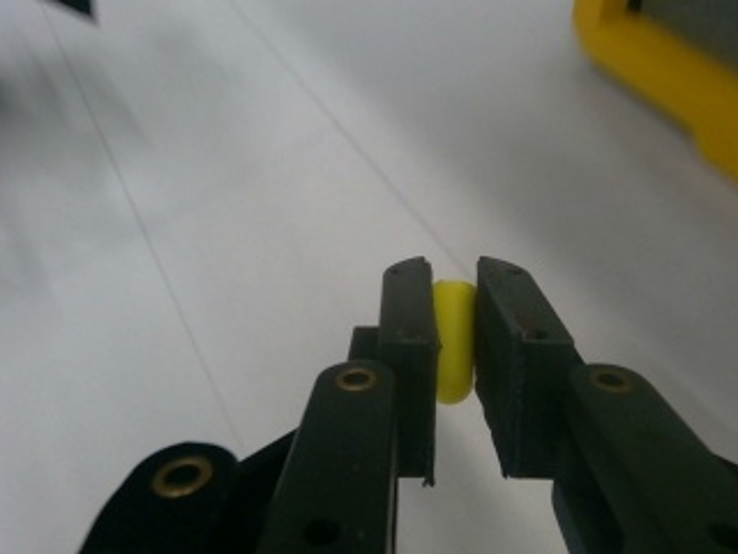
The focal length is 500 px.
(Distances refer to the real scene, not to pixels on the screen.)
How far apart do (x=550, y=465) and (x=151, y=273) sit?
0.167 metres

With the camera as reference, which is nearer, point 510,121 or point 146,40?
point 510,121

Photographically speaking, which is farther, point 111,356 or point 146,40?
point 146,40

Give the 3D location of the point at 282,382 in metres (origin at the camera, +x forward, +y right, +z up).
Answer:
(0.166, -0.028, -0.034)

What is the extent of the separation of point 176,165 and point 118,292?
0.208 ft

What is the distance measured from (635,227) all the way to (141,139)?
8.45 inches

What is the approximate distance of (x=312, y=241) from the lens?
0.632 feet

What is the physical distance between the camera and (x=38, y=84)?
10.68 inches

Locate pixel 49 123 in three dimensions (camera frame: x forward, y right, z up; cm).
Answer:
(25.3, -15.4, 7.4)

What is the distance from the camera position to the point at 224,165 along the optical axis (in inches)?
8.71

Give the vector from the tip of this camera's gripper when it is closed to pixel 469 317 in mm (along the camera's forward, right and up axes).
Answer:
(-16, 2, -1)

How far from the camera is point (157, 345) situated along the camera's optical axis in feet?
0.591

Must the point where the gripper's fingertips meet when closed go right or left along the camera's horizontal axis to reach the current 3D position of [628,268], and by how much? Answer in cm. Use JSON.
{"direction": "right", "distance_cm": 7.1}

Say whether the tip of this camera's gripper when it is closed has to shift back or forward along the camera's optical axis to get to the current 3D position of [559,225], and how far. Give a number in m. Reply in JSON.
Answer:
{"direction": "forward", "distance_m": 0.067}

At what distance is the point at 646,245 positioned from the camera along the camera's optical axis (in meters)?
0.168

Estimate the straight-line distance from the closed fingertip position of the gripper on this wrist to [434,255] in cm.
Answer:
7.1

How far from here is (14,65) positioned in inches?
11.10

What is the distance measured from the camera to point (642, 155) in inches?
7.39

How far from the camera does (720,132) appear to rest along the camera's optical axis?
6.58 inches

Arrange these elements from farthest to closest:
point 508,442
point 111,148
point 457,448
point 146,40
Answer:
point 146,40, point 111,148, point 457,448, point 508,442

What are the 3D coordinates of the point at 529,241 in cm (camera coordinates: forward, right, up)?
(17.7, 5.8, 1.3)

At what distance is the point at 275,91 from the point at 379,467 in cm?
22.1

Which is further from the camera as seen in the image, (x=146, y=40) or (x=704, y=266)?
(x=146, y=40)

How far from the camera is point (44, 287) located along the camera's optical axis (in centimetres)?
20.2

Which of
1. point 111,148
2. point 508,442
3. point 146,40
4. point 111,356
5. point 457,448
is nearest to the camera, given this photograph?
point 508,442

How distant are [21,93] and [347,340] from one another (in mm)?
228

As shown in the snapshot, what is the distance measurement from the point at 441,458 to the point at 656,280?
92 millimetres
